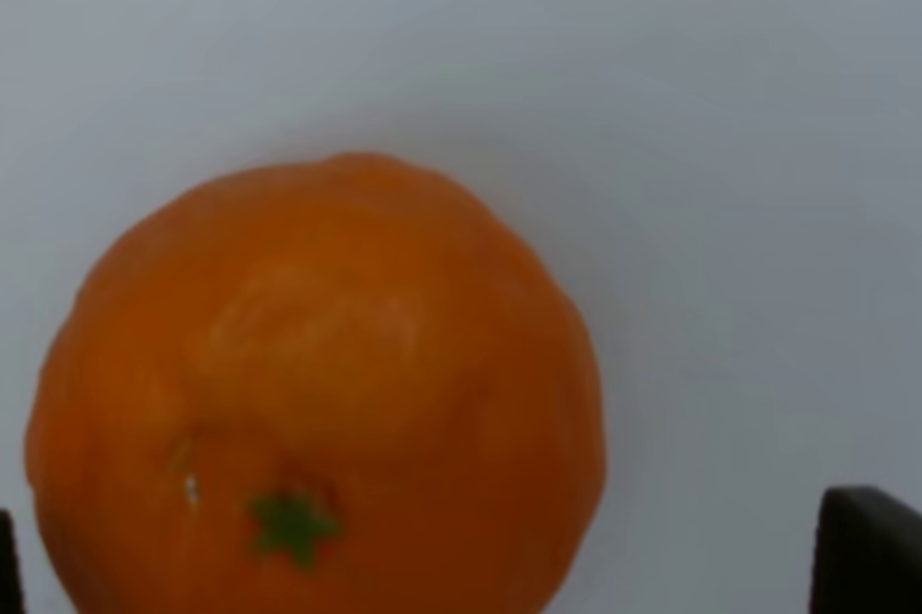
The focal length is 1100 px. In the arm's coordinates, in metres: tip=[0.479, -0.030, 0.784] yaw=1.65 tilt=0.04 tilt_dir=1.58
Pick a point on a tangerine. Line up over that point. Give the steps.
Tangerine: at (316, 440)
Going straight down, the gripper lands at: (420, 560)
Error right in the picture ≈ -0.011 m
Error up in the picture ≈ 0.018 m
Picture right, in the arm's axes = (cos(yaw), sin(yaw)) = (cos(1.65), sin(1.65)) = (-0.079, 0.997)
Picture up, in the arm's axes = (-sin(yaw), cos(yaw)) = (-0.997, -0.079)
Move = error right * picture right + error up * picture up = -0.011 * (-0.079, 0.997) + 0.018 * (-0.997, -0.079) = (-0.017, -0.012) m
New position = tip + move = (0.479, -0.030) + (-0.017, -0.012) = (0.462, -0.042) m
Distance to move = sqrt((-0.017)^2 + (-0.012)^2) = 0.021 m
Lined up to begin with (within 0.02 m)? 0.021 >= 0.02, so no
